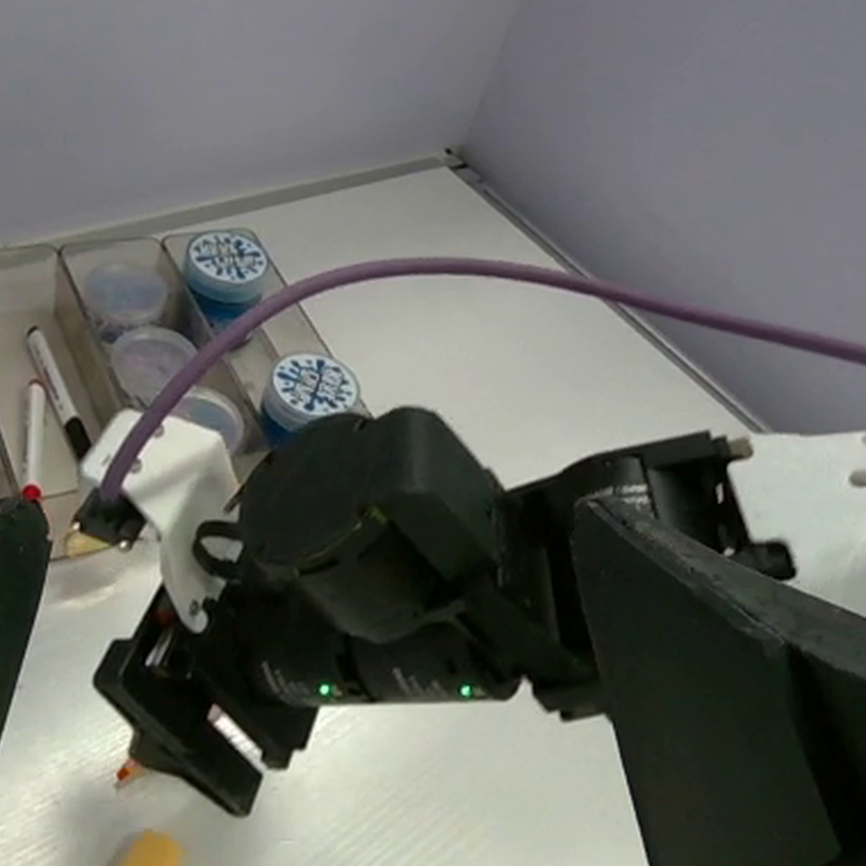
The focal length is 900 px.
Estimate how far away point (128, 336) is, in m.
0.614
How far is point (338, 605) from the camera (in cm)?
27.7
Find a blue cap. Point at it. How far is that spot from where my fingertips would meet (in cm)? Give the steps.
Where the fingertips would meet: pixel (306, 513), depth ≈ 14.9 cm
Blue cap: pixel (226, 265), depth ≈ 66.0 cm
Forward = object depth - fingertip depth = 66.0 - 14.9 = 51.1 cm
Right of the fingertips ≈ -7.9 cm
Down from the fingertips ≈ -12.8 cm
Total distance = √(forward² + right² + down²) = √(51.1² + (-7.9)² + (-12.8)²) = 53.3 cm
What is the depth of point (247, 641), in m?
0.348
